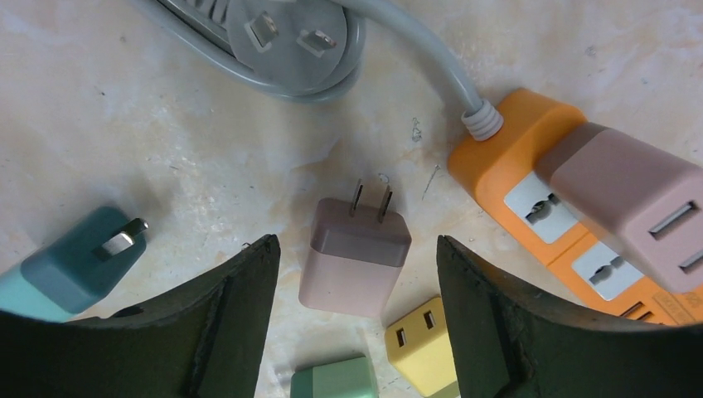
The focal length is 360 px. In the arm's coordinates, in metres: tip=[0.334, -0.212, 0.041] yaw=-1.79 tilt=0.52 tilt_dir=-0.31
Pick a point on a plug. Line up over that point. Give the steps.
Plug: at (360, 244)
Going straight down, the gripper lands at: (357, 245)
Gap right in the image ~ 0.001 m
Gap up in the image ~ 0.002 m
Image right, in the arm's axes = (cos(yaw), sin(yaw)) = (cos(-1.79), sin(-1.79)) = (-0.217, -0.976)
Image up, in the arm's axes = (-sin(yaw), cos(yaw)) = (0.976, -0.217)
Move = gap right * image right + gap up * image up = 0.001 * (-0.217, -0.976) + 0.002 * (0.976, -0.217) = (0.002, -0.001) m
Goal = tip + move = (0.334, -0.212) + (0.002, -0.001) = (0.336, -0.213) m
Length of the move = sqrt(0.002**2 + (-0.001)**2) = 0.002 m
Lined up before the move (within 0.02 m)? 0.002 < 0.02, so yes
